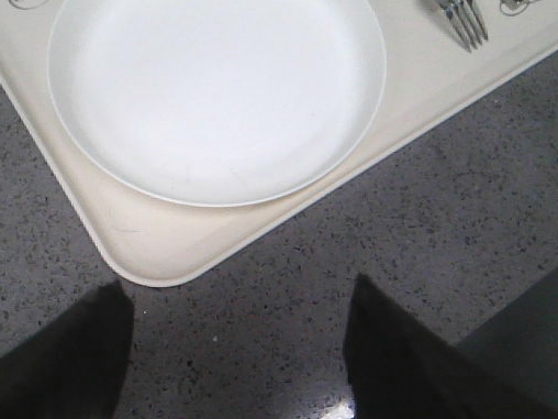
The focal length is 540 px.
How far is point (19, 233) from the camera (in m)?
0.277
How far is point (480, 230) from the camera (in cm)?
28.3
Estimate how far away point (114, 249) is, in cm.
27.3
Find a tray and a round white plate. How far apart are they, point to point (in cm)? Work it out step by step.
Tray: at (158, 243), depth ≈ 27.5 cm
Round white plate: at (218, 84), depth ≈ 31.0 cm
Offset across the image ≈ 9.4 cm
Depth offset = 31.0 − 27.5 = 3.5 cm
Distance = √(offset across the image² + depth offset²) = √(9.4² + 3.5²) = 10.0 cm
